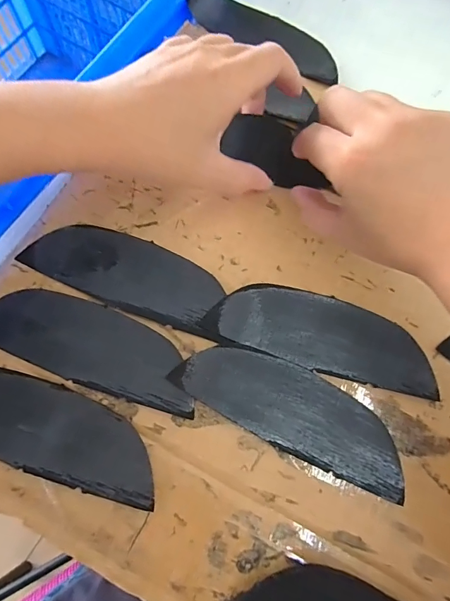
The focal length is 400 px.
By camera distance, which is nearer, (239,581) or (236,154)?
(239,581)

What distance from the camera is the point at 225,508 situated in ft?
0.740

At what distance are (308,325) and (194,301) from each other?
2.88 inches

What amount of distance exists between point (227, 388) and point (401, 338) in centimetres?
11.3

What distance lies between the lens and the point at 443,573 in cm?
22.1

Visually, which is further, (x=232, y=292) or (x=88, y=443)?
(x=232, y=292)

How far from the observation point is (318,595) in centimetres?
20.7

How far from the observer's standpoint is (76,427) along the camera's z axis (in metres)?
0.232

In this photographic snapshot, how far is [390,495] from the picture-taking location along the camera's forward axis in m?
0.227

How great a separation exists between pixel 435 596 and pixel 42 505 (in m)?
0.215

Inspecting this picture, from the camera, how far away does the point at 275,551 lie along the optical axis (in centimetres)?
22.0

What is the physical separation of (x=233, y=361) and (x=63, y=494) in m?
0.118

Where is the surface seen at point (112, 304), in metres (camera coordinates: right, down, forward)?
(-0.070, 0.002, 0.251)

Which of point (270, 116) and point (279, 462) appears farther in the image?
point (270, 116)

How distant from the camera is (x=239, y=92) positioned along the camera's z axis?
212 mm

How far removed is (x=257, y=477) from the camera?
0.230m

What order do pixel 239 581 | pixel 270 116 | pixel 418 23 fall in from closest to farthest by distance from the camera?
1. pixel 239 581
2. pixel 270 116
3. pixel 418 23

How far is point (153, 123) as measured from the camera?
7.81 inches

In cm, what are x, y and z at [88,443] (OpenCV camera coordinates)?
(-7.7, 8.1, 23.0)

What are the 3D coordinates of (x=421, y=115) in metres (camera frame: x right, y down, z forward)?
(0.094, -0.089, 0.192)

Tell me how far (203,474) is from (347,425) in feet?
0.289

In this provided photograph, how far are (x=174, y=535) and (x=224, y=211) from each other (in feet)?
0.646

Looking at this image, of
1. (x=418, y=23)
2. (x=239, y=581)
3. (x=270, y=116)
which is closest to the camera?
(x=239, y=581)
